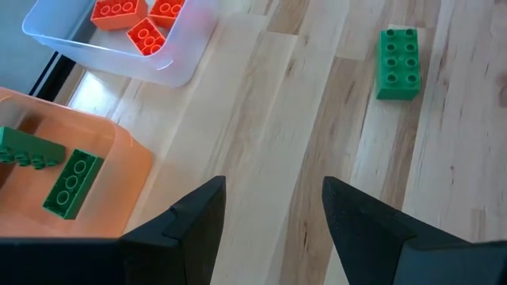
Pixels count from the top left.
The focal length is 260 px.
At full length, the green block measures close to 66 mm.
The z-distance from the camera to the orange tub is 279 mm.
